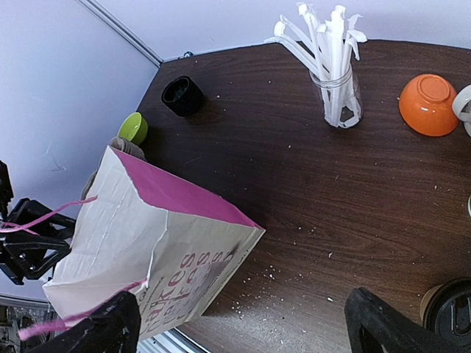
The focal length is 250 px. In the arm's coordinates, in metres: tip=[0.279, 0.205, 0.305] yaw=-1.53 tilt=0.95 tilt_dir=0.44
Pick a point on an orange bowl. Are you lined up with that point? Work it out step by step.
Orange bowl: pixel (427, 97)
Spot straight below the gripper: (337, 285)
Offset right in the image ≈ 0.201 m
Offset up in the image ≈ 0.240 m
Image right, in the arm's axes = (cos(yaw), sin(yaw)) = (cos(-1.53), sin(-1.53)) = (0.041, -0.999)
Image up, in the arm's axes = (-sin(yaw), cos(yaw)) = (0.999, 0.041)
Move = offset right * image right + offset up * image up = 0.201 * (0.041, -0.999) + 0.240 * (0.999, 0.041) = (0.248, -0.191) m
Goal = tip + move = (0.279, 0.205) + (0.248, -0.191) = (0.527, 0.014) m
Length of the move = sqrt(0.248^2 + (-0.191)^2) = 0.313 m
Lined up (within 0.02 m)? 0.313 >= 0.02, so no
